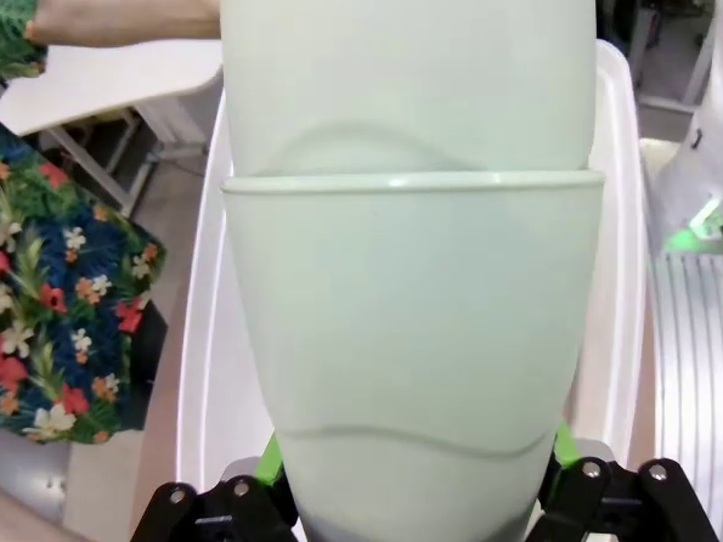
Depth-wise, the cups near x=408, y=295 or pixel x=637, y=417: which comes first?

cups near x=408, y=295

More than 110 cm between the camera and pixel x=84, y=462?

Yes

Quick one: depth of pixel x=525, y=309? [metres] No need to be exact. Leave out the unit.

0.06

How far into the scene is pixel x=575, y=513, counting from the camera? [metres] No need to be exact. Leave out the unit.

0.08

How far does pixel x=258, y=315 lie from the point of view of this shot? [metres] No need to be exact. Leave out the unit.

0.08

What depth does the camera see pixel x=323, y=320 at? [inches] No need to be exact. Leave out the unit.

3

